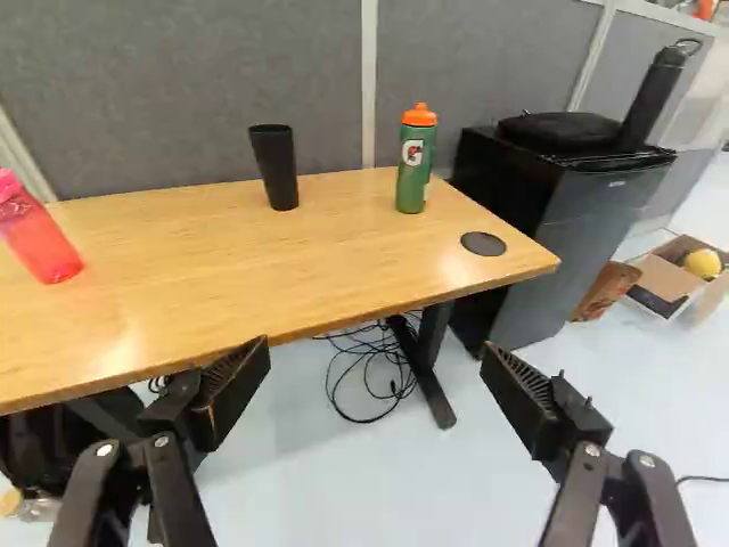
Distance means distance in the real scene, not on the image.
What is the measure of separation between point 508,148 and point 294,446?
1136 millimetres

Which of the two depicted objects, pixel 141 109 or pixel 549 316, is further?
pixel 549 316

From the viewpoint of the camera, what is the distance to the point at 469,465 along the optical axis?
84.9cm

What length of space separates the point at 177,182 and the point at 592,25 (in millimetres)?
1413

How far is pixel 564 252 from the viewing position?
0.866 m

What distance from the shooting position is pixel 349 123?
820 millimetres

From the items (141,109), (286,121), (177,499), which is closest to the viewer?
(177,499)

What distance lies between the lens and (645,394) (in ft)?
3.460

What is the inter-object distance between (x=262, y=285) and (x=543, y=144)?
0.835 meters

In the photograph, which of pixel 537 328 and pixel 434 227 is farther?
pixel 537 328

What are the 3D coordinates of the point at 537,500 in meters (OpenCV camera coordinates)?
(0.481, 0.637, 0.783)

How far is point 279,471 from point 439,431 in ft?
1.731

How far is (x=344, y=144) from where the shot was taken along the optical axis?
852 mm

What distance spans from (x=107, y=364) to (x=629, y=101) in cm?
186.4

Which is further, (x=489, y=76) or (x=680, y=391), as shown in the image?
(x=680, y=391)

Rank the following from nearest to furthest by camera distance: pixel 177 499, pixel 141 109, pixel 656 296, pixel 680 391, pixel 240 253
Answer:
pixel 177 499, pixel 240 253, pixel 141 109, pixel 680 391, pixel 656 296

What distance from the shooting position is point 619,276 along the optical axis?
1177mm

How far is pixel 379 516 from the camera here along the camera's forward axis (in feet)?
2.458

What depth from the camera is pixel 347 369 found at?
3.596 feet

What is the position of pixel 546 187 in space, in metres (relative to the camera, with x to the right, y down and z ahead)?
(0.444, -0.253, 0.693)

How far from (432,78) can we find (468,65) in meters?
0.128

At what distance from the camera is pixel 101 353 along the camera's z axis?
326mm

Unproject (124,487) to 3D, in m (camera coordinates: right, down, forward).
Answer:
(-0.096, 0.077, 0.100)
